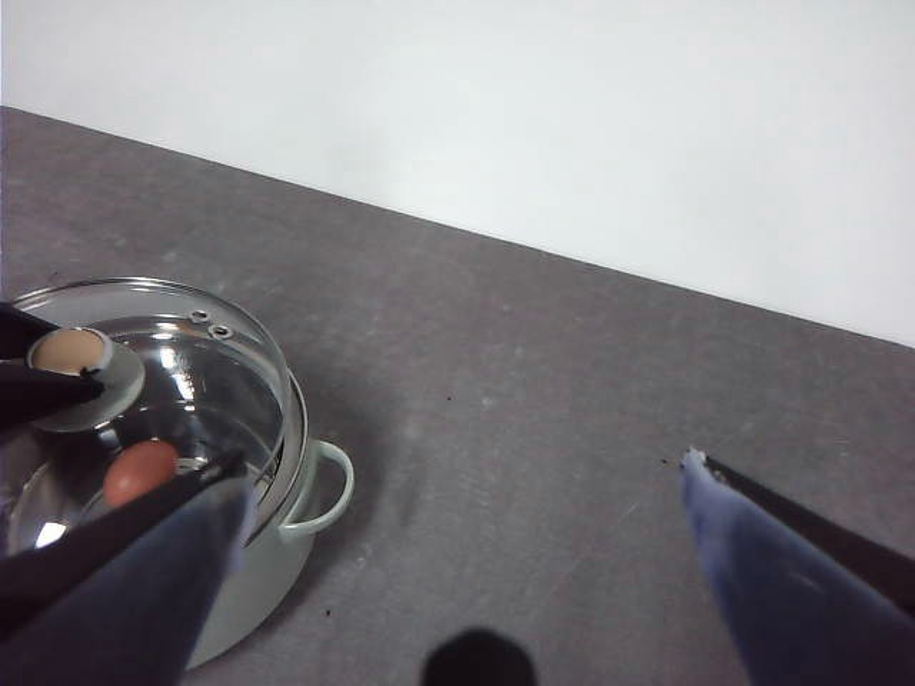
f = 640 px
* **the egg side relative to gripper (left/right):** Left.
